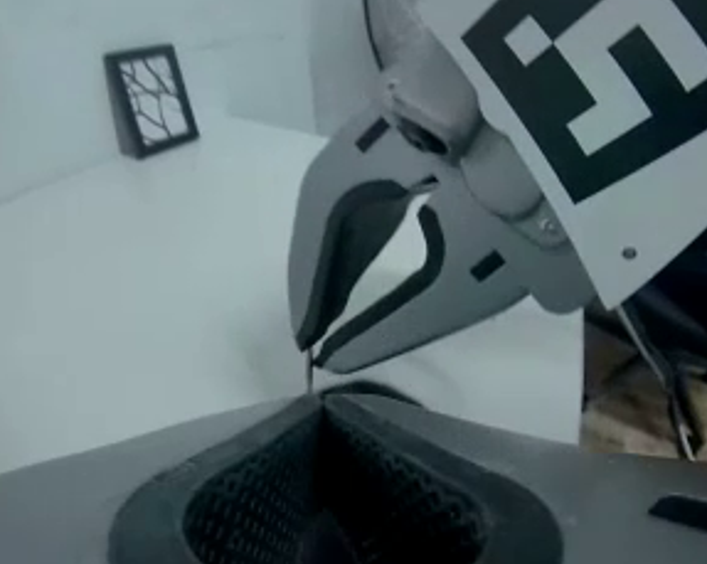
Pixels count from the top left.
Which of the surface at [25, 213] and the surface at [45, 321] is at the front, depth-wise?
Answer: surface at [45, 321]
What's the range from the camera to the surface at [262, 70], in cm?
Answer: 65.3
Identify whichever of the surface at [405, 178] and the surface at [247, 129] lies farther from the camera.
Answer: surface at [247, 129]
